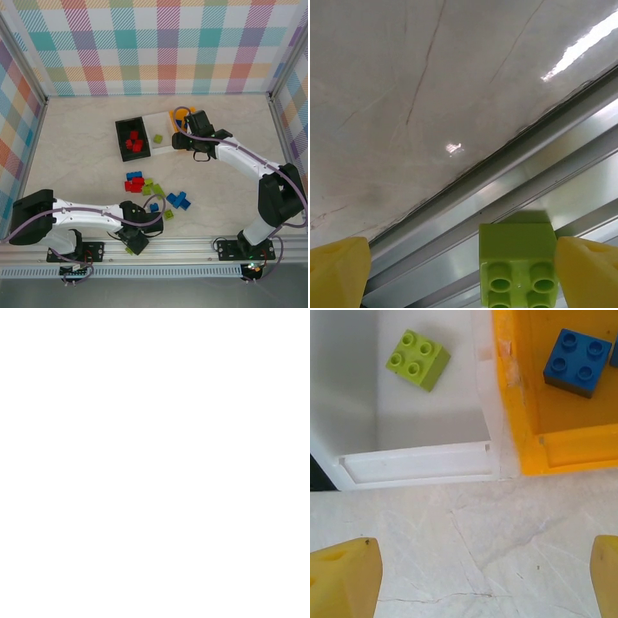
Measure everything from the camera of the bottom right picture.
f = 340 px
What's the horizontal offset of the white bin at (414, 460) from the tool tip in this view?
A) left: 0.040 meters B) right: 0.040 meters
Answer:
A) left: 0.040 meters
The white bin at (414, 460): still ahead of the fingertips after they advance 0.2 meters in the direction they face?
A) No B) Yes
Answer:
A) No
